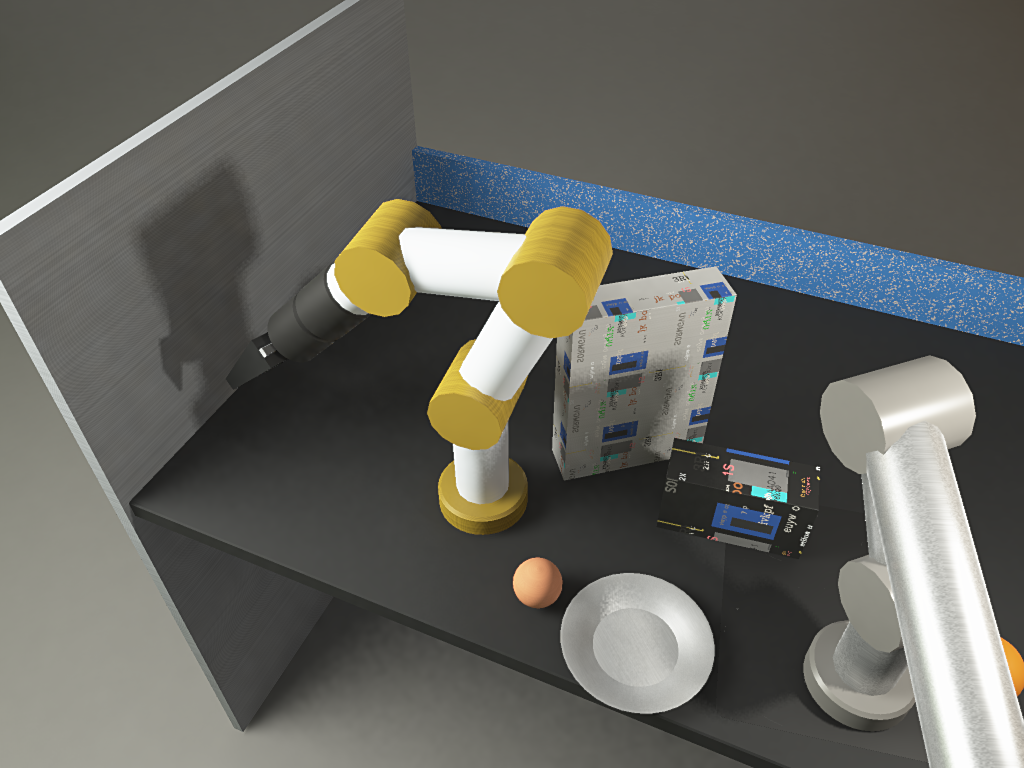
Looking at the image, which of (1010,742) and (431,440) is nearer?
(1010,742)

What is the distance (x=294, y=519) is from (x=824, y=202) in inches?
92.71

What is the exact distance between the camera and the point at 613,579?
3.202 ft

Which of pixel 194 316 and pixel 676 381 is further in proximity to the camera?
pixel 194 316

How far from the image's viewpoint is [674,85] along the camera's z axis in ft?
11.44

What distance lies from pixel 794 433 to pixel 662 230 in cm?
44.1

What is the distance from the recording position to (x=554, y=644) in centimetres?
93.8

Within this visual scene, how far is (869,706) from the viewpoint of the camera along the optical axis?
0.85 m

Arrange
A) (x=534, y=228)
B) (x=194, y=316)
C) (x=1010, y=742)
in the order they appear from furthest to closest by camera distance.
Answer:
(x=194, y=316)
(x=534, y=228)
(x=1010, y=742)

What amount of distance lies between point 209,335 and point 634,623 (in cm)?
67.6

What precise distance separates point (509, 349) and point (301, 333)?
0.859ft

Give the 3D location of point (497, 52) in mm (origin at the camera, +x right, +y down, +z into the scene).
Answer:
(-65, -1481, 3734)

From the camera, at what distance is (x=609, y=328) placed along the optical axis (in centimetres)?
93.6

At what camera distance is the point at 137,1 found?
4.20 meters

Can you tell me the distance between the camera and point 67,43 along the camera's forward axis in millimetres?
3830

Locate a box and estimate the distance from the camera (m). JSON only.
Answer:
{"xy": [739, 498], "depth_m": 0.972}

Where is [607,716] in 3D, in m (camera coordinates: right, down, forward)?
(0.179, 0.623, 1.566)

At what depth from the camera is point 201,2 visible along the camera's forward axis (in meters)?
4.19
